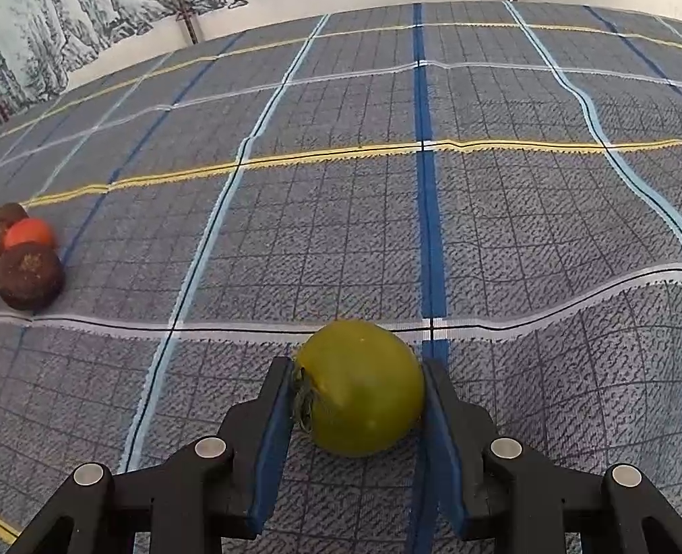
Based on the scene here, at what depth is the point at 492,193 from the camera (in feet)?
0.57

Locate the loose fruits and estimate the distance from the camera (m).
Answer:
[24, 266], 0.177 m

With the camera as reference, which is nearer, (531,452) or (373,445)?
(531,452)

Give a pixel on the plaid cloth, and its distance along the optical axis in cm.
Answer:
(489,209), 17.0 cm

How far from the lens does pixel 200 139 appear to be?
0.26 m

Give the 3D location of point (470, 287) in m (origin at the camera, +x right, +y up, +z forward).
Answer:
(0.047, -0.004, 0.146)

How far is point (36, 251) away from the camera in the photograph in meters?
0.18

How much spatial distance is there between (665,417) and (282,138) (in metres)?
0.23

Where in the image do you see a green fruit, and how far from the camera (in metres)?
(359, 387), 0.099 metres

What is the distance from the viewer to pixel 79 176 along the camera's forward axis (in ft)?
0.90

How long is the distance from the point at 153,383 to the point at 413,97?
0.22m

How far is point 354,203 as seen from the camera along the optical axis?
0.614ft

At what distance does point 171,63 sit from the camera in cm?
41.2

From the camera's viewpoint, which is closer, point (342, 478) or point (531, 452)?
point (531, 452)

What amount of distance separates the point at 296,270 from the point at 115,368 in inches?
3.49

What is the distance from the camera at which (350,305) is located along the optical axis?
152 millimetres

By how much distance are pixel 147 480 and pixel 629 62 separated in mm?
390

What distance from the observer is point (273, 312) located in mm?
157

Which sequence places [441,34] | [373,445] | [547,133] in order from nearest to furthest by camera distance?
[373,445], [547,133], [441,34]

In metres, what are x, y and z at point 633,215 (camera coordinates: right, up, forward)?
(0.125, 0.025, 0.145)
